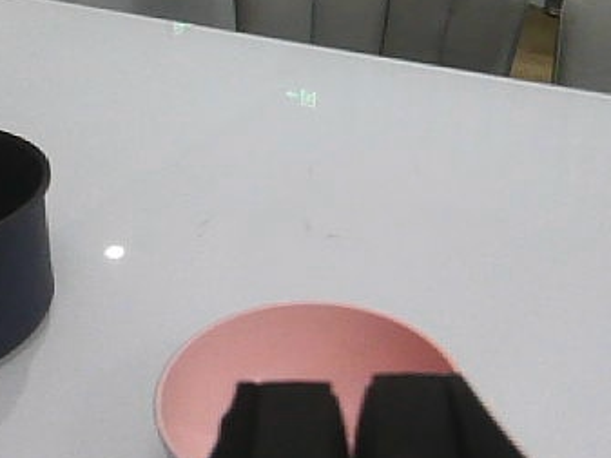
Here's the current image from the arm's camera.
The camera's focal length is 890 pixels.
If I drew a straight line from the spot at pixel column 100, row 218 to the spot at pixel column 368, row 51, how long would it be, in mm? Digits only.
925

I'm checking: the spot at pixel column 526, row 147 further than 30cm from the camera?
Yep.

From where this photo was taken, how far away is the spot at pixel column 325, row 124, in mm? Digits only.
793

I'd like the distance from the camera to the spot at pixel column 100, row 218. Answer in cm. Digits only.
63.3

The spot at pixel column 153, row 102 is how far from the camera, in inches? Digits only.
32.7

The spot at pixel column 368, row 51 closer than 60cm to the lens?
Nope.

